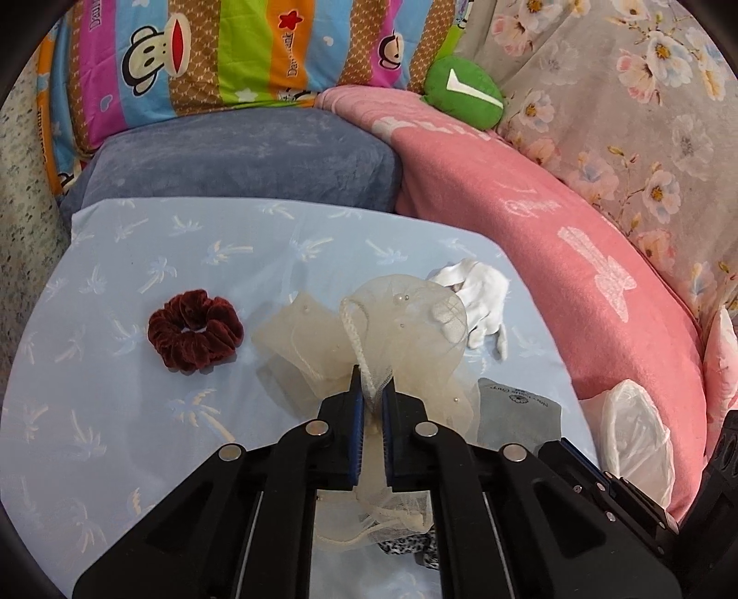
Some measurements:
Prompt: From this vantage point, how far off is the spot at pixel column 214, row 200?
Response: about 32.0 cm

Prompt: Tell me how far into the scene the spot at pixel column 300, row 114 sits, measured from the camera.
Response: about 66.8 cm

Prompt: Is distance camera to the spot at pixel column 153, row 382 smaller than 10 cm? Answer yes or no.
Response: no

Prompt: Tell me the distance from the viewpoint to the spot at pixel column 326, row 409.
Response: about 8.9 cm

Prompt: Does the camera see the spot at pixel column 265, row 179 at a greater distance than the spot at pixel column 412, row 155? Answer yes or no.
Response: no

Prompt: what depth is the spot at pixel column 618, row 267 at
Response: about 48.3 cm

